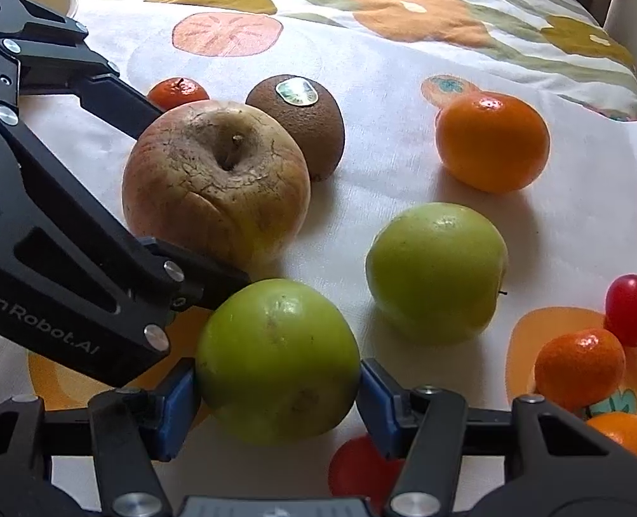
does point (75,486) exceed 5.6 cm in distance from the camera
Yes
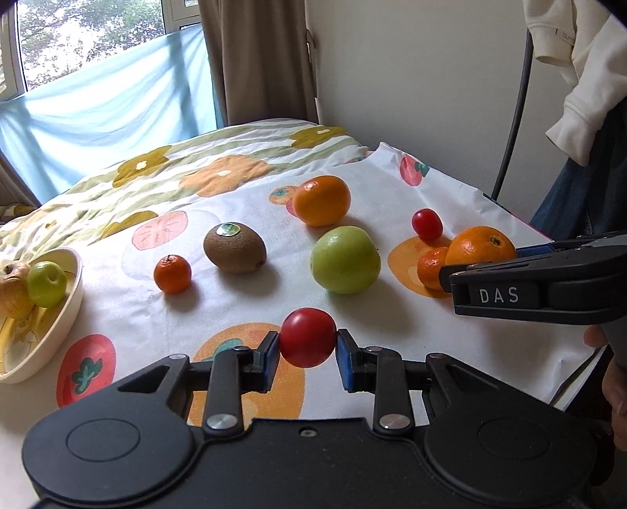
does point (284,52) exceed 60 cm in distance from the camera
Yes
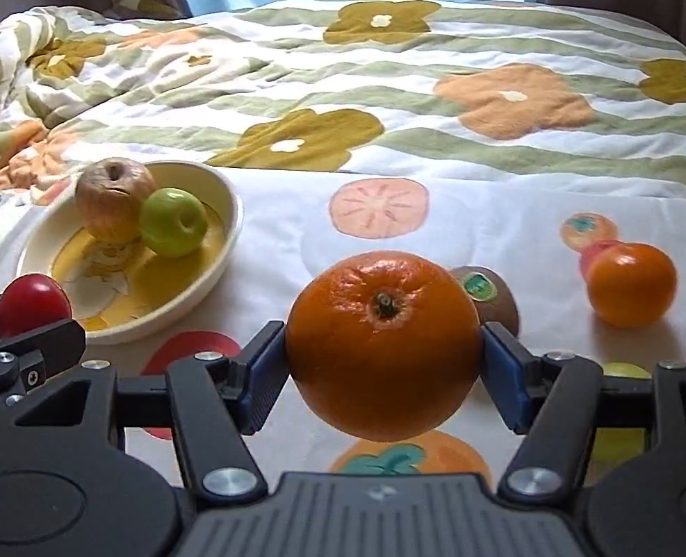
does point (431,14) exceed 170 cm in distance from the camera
No
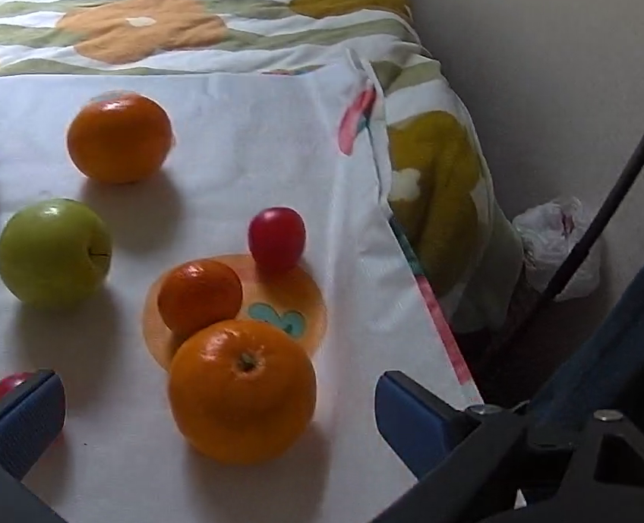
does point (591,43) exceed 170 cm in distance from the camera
No
